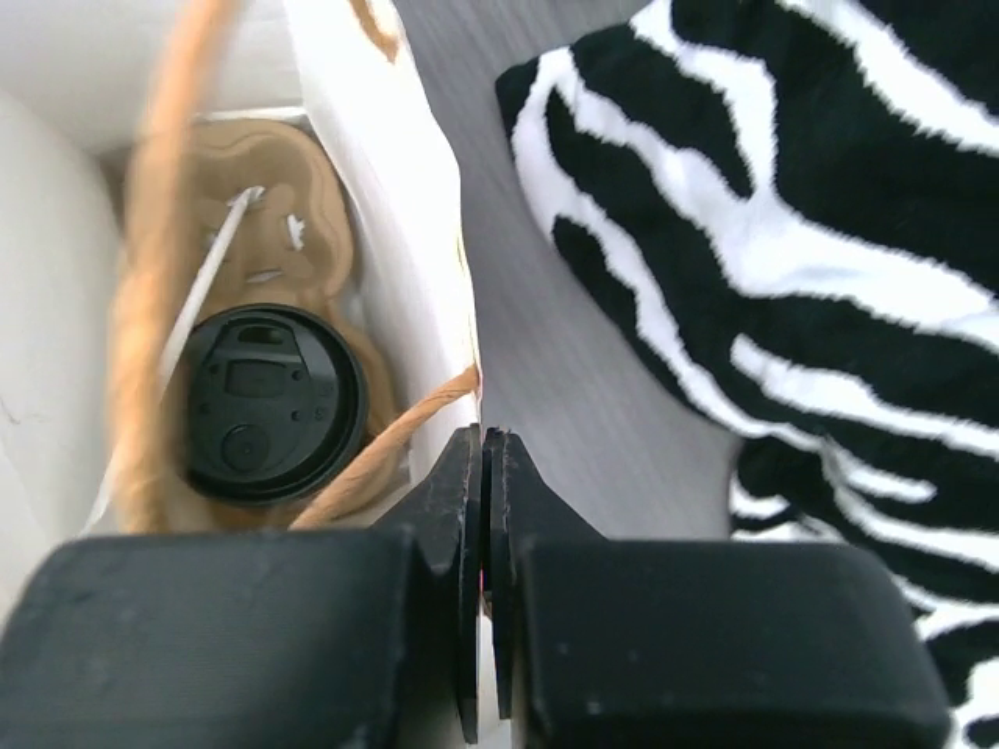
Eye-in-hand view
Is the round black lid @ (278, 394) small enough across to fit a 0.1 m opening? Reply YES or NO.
YES.
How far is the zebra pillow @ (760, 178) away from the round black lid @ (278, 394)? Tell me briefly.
About 0.233 m, straight-line.
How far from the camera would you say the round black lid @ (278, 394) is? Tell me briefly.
0.246 m, roughly.
